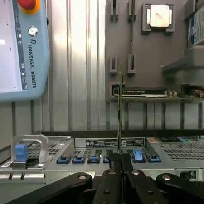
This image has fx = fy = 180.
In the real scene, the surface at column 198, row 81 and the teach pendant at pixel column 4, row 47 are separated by 391 millimeters, point to point.
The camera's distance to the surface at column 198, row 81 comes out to 363 millimeters.
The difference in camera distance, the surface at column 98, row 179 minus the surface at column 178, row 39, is -253 millimeters.
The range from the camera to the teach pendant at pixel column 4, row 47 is 347 millimeters.
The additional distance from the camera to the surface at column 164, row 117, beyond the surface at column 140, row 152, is 125 millimeters.
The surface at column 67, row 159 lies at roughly 240 millimeters from the camera.
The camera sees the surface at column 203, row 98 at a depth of 287 millimeters.
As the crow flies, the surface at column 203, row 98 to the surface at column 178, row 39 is 143 millimeters.
